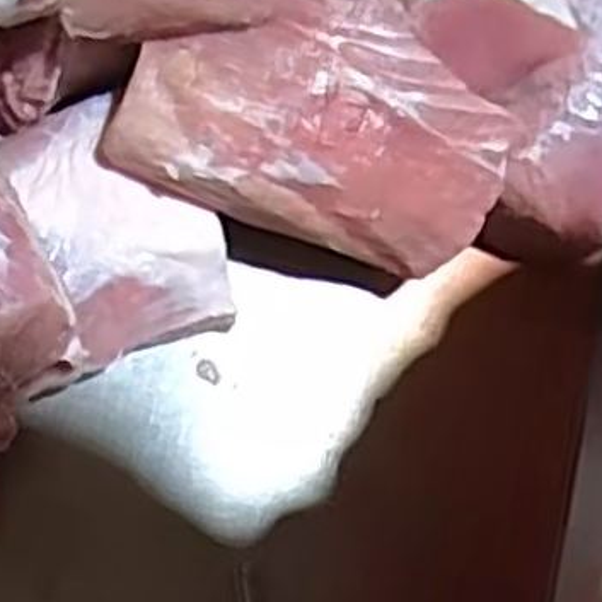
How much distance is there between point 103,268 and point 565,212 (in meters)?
0.229

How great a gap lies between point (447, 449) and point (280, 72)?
339mm

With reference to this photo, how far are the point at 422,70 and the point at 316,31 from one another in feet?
0.172

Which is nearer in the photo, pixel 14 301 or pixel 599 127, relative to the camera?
pixel 14 301

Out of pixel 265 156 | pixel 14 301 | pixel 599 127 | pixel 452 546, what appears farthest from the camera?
pixel 452 546

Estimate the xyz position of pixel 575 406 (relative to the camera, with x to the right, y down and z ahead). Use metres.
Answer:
(0.171, 0.065, 0.740)

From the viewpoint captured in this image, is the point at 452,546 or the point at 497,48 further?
the point at 452,546

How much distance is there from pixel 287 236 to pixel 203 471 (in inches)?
5.04

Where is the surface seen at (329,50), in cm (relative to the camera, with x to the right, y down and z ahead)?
(1.4, -11.7, 52.1)

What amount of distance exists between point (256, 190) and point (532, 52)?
161 mm

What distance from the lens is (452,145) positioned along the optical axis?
53.8 centimetres

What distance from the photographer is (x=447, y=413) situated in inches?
29.62

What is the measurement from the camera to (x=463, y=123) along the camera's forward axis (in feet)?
1.760

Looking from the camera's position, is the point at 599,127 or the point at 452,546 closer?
the point at 599,127

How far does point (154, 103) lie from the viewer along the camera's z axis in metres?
0.522

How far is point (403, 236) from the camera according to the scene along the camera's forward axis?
54.7cm

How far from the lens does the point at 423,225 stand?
0.546 m

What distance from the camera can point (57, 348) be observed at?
1.699 ft

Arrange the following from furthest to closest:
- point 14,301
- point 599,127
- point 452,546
1. point 452,546
2. point 599,127
3. point 14,301

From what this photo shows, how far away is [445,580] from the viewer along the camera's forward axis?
0.816 metres

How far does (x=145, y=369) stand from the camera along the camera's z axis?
23.11 inches

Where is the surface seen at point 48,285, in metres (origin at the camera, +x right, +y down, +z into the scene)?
(-0.113, -0.007, 0.497)

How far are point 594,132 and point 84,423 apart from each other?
0.966 ft
